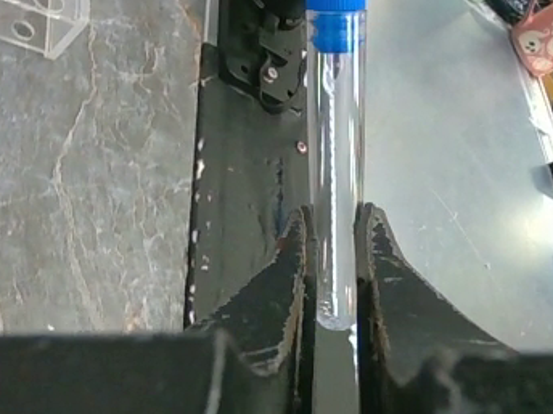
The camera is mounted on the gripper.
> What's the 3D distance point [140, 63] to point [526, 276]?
~411 mm
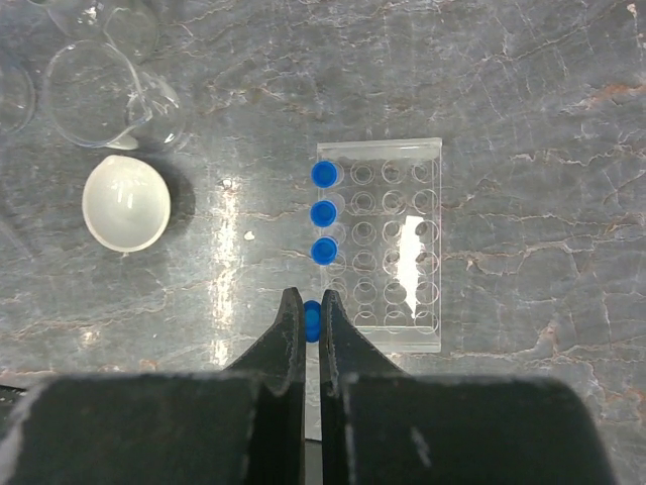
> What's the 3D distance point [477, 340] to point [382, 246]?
~96 mm
